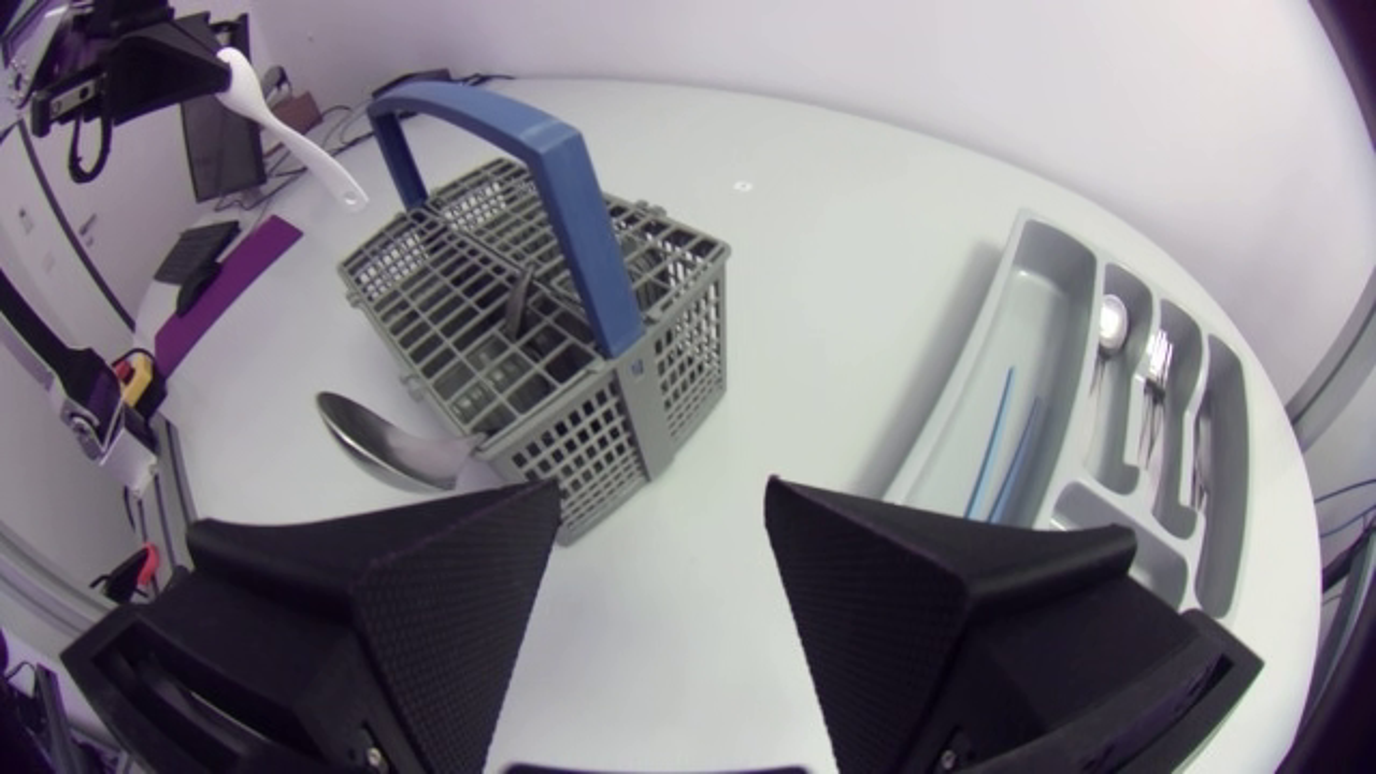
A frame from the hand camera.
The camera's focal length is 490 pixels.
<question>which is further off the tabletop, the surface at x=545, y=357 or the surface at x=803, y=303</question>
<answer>surface at x=545, y=357</answer>
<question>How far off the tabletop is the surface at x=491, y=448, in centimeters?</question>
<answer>11.9</answer>
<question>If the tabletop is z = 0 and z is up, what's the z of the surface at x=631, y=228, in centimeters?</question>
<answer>12.0</answer>
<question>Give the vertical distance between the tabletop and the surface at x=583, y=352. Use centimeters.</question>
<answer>12.1</answer>
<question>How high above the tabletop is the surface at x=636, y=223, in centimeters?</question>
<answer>12.1</answer>
